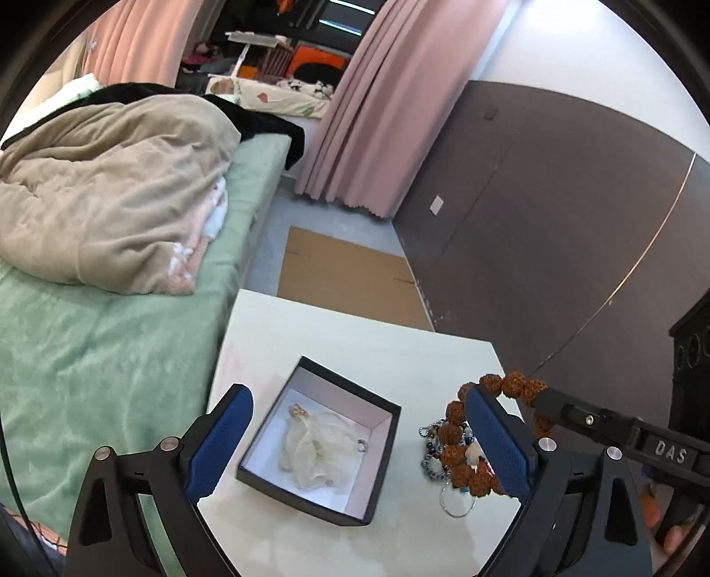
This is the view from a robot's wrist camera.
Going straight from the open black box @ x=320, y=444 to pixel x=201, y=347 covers 16 cm.
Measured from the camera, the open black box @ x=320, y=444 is 22 cm away.
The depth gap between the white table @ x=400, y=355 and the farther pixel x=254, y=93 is 77 cm.
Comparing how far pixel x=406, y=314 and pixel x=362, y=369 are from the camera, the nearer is pixel x=362, y=369.
